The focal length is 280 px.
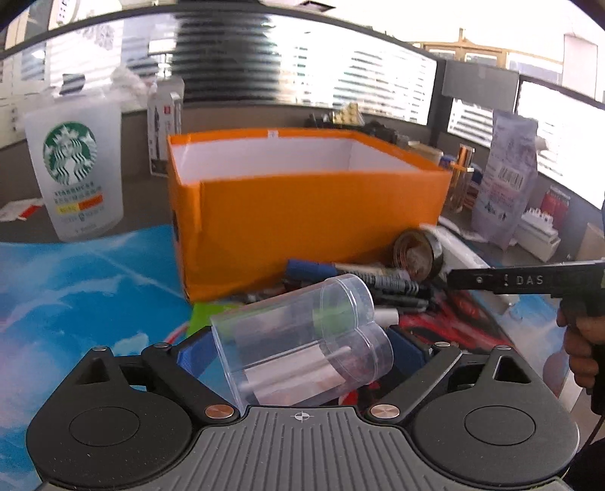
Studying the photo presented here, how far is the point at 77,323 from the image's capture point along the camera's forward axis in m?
0.176

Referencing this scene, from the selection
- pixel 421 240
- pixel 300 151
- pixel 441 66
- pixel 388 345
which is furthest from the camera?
pixel 441 66

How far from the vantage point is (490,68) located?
463mm

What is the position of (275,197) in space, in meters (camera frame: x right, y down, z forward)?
(-0.020, -0.045, 0.197)

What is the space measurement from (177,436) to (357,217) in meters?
0.222

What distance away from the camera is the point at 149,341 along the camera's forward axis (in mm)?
182

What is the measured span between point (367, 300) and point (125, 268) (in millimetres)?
237

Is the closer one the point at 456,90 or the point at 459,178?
the point at 459,178

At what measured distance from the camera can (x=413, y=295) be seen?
0.799ft

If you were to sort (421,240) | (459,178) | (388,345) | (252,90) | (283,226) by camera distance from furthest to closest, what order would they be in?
(252,90) → (459,178) → (421,240) → (283,226) → (388,345)

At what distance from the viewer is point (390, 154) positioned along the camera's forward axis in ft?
1.196

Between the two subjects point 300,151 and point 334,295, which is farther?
point 300,151

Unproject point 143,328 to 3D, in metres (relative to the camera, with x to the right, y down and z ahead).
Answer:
(-0.123, 0.053, 0.190)

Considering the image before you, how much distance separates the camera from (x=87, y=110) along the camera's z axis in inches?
7.83

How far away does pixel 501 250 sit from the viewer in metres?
0.371

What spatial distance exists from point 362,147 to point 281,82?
0.823ft

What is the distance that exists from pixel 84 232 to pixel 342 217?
0.307 metres

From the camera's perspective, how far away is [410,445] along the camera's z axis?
47 mm

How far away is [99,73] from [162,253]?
0.419 meters

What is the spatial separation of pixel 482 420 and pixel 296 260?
0.599 ft

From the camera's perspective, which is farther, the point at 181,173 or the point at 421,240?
the point at 181,173

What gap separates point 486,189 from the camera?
382mm

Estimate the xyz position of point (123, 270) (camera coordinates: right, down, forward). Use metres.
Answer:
(-0.178, 0.010, 0.240)
